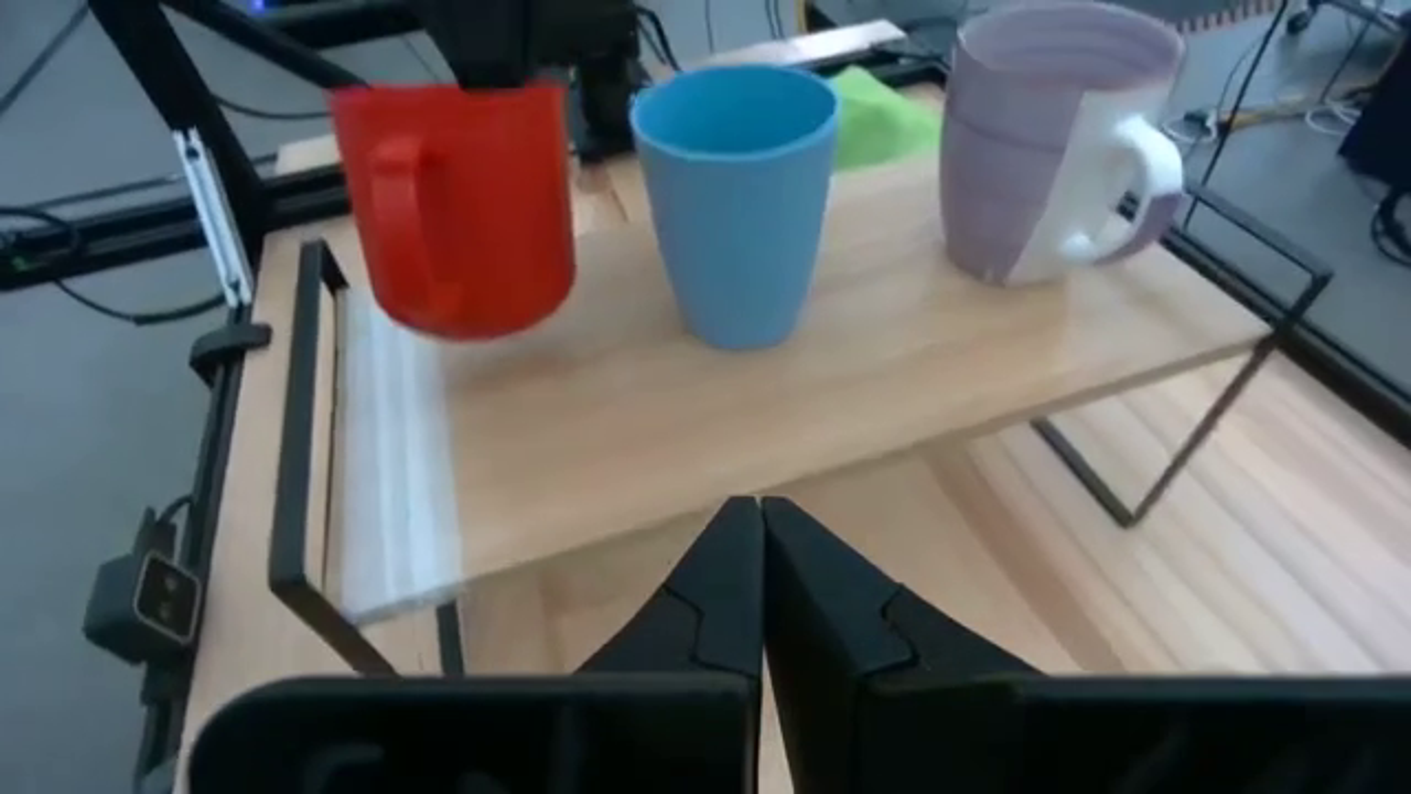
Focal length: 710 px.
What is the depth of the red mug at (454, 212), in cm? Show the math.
Real size ≈ 9.0 cm
Edges: (446, 87), (462, 338)
Apparent size = √((462 − 446)² + (338 − 87)²) = 252 px
Depth = focal length × real size / apparent size = 710 × 9.0 / 252 = 25.4 cm
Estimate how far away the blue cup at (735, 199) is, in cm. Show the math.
Real size ≈ 11.7 cm
Edges: (735, 67), (735, 349)
Apparent size = 349 − 67 = 282 px
Depth = focal length × real size / apparent size = 710 × 11.7 / 282 = 29.5 cm
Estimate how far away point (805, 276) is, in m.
0.300
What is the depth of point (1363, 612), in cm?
37.2
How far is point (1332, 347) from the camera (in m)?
0.483
